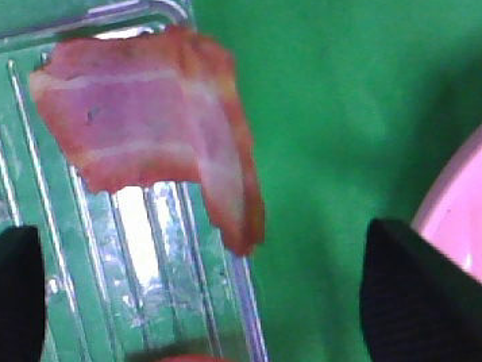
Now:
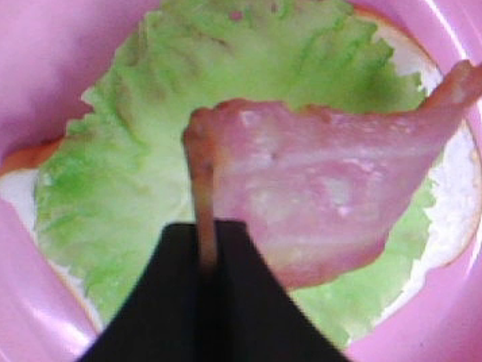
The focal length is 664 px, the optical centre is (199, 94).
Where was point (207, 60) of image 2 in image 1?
out of view
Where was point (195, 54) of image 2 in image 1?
out of view
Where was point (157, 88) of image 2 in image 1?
out of view
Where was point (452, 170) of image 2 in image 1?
out of view
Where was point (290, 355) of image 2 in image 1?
on the gripper
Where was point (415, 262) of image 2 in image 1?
out of view
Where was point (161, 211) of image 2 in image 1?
out of view
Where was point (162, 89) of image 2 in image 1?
out of view
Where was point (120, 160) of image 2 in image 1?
out of view
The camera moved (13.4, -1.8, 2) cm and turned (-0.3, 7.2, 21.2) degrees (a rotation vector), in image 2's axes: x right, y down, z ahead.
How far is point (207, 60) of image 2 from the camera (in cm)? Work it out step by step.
Same point in image 1: out of view, so can't triangulate
Depth ≈ 18.8 cm
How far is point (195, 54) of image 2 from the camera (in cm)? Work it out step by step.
Same point in image 1: out of view, so can't triangulate
Depth ≈ 18.7 cm
